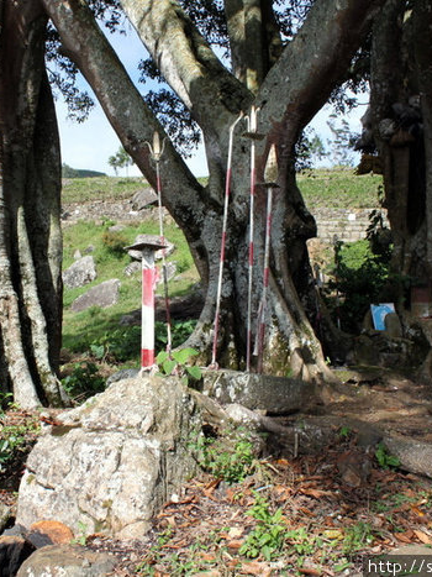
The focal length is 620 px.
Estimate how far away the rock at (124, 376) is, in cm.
572.3
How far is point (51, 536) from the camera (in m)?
3.61
